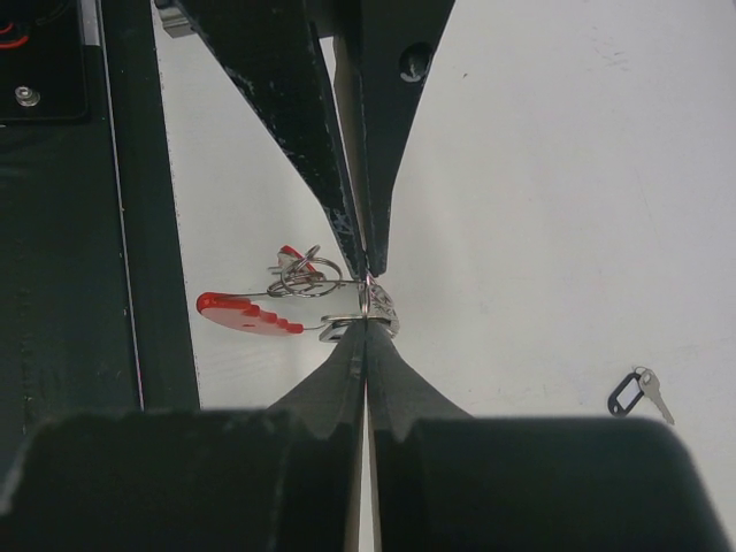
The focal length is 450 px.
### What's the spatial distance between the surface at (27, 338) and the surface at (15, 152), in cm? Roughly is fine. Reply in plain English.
Roughly 13 cm.

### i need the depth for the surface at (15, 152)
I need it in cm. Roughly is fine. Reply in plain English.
About 30 cm.

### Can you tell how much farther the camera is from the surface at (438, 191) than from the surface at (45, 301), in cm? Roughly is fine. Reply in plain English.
The surface at (438, 191) sits 10 cm further back.

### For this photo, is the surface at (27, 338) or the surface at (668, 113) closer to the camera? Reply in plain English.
I'd say the surface at (27, 338).

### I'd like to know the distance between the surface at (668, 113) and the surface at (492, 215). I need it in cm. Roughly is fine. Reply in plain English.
Estimated: 27 cm.

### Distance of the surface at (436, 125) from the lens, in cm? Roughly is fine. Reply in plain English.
I'd estimate 40 cm.

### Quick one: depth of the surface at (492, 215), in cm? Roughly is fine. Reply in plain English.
It's 40 cm away.

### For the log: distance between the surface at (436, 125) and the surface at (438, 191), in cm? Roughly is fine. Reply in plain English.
It comes to 6 cm.

